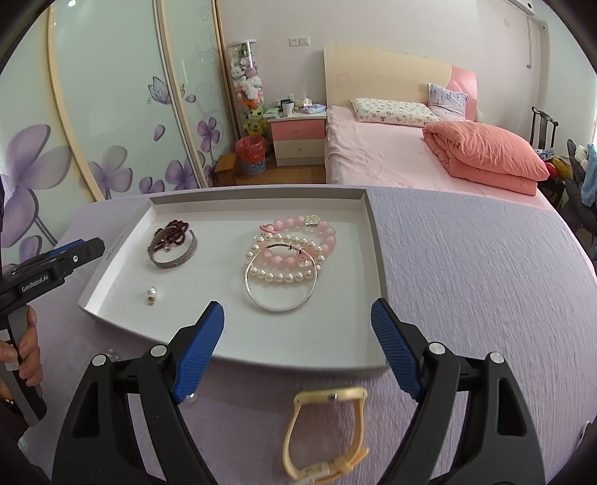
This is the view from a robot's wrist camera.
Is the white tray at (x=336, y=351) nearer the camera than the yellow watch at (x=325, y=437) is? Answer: no
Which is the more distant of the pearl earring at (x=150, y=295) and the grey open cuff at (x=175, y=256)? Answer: Looks like the grey open cuff.
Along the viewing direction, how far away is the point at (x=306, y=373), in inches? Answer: Depth: 5.7 inches.
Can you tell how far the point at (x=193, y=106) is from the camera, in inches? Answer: Depth: 49.8 inches.
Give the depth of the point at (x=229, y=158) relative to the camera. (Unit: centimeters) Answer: About 170.7 centimeters from the camera.
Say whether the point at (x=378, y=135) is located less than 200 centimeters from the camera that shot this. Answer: yes
